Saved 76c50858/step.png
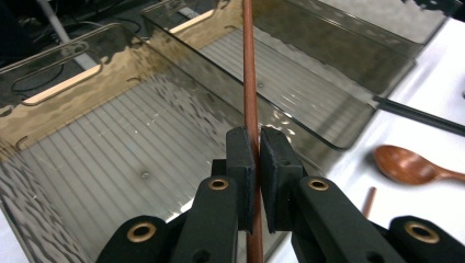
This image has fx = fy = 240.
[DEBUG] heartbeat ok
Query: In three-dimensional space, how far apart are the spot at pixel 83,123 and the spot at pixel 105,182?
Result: Roughly 3.3 inches.
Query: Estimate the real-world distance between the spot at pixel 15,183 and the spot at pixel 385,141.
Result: Just about 13.8 inches.
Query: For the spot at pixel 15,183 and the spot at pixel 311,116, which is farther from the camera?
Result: It would be the spot at pixel 311,116.
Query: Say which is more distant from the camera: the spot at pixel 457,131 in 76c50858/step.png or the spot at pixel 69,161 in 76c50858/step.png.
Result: The spot at pixel 457,131 in 76c50858/step.png, by depth.
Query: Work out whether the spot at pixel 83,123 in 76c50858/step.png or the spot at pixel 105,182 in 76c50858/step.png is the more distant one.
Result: The spot at pixel 83,123 in 76c50858/step.png is further away.
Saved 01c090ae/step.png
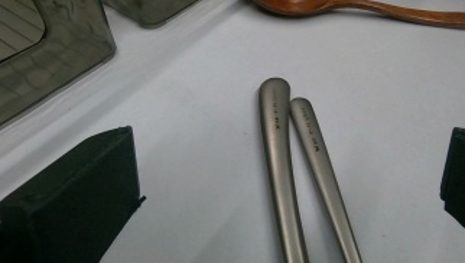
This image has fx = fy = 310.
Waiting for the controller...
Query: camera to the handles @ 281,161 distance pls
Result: Somewhere near 5.9 inches.
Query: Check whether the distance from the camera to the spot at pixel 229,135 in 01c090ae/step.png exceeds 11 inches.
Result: nope
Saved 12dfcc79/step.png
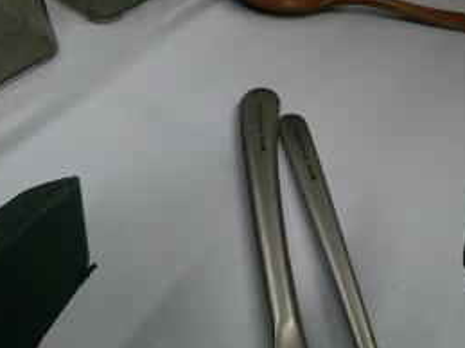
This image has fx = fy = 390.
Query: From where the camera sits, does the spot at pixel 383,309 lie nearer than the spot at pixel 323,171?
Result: yep
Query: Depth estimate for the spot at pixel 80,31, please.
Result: Approximately 7.9 inches.
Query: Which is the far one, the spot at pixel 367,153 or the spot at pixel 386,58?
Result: I think the spot at pixel 386,58.
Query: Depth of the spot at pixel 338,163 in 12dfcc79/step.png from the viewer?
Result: Estimated at 6.5 inches.
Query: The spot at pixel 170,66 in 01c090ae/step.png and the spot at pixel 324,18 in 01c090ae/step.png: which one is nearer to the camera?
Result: The spot at pixel 170,66 in 01c090ae/step.png is closer.
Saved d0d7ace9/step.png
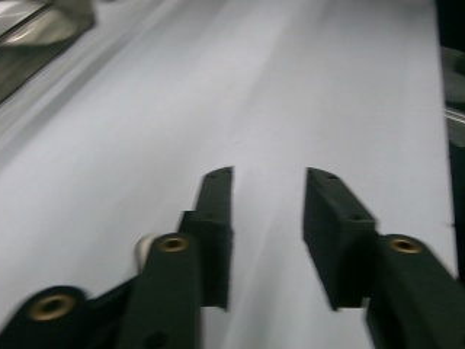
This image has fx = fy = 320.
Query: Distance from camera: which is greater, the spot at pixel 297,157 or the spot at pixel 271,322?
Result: The spot at pixel 297,157 is deeper.
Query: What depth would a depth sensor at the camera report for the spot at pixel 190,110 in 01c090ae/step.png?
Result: I'd estimate 6.9 inches.
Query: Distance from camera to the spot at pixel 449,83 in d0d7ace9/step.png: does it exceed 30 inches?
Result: yep
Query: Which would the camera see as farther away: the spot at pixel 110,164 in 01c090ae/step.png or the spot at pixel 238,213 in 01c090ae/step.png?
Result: The spot at pixel 238,213 in 01c090ae/step.png is farther.
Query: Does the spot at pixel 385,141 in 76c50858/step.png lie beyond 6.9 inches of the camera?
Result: yep
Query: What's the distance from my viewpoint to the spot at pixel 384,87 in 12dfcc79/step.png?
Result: Maybe 7.7 inches.
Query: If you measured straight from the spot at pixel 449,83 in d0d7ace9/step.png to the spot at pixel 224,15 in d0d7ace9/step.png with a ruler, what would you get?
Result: Approximately 48.6 inches.
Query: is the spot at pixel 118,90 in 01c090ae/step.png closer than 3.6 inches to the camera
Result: nope
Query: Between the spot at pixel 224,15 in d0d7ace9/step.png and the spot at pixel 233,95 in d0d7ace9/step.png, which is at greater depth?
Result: The spot at pixel 224,15 in d0d7ace9/step.png lies farther out.
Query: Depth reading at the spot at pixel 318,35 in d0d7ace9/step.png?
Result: Around 10.2 inches.
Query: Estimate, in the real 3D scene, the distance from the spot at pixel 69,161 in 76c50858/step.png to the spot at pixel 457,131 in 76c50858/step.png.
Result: Roughly 17.1 inches.
